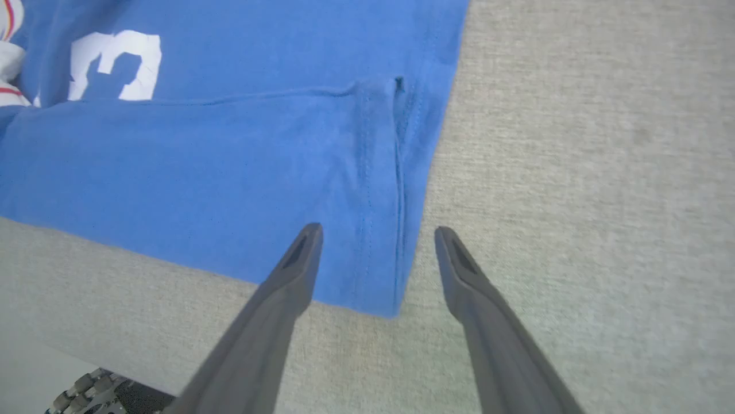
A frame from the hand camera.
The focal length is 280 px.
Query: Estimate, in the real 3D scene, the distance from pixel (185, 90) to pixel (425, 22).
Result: Roughly 13.7 centimeters in a straight line.
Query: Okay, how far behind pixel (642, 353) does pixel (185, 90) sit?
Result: Pixel (185, 90) sits 5.4 centimeters further back.
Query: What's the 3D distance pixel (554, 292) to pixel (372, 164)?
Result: Straight line: 9.3 centimeters.
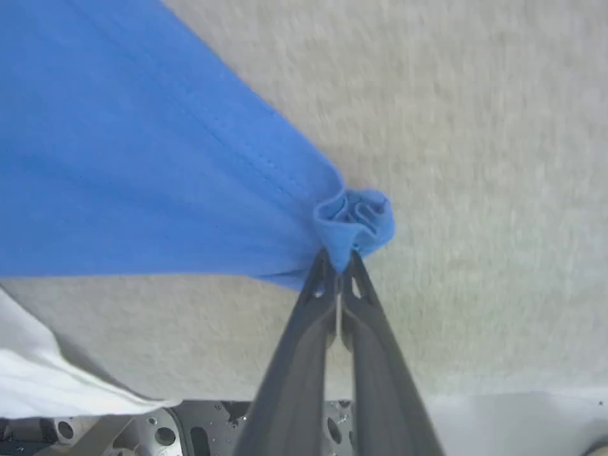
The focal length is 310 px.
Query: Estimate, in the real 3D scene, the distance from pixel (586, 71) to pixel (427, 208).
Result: Roughly 6.1 centimeters in a straight line.
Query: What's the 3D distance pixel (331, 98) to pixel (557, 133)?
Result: Straight line: 7.3 centimeters.
